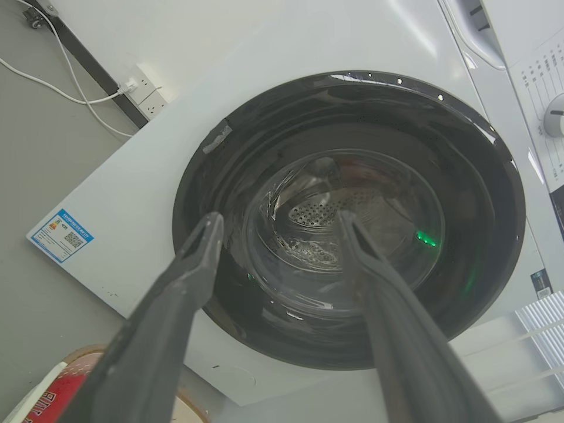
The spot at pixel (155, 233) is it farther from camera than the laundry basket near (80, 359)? yes
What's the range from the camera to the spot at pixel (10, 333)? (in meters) 0.444
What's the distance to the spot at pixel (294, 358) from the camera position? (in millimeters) 534
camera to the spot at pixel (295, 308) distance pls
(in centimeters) 52.8
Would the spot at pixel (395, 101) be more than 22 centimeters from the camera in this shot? yes
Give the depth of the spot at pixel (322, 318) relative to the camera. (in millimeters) 528
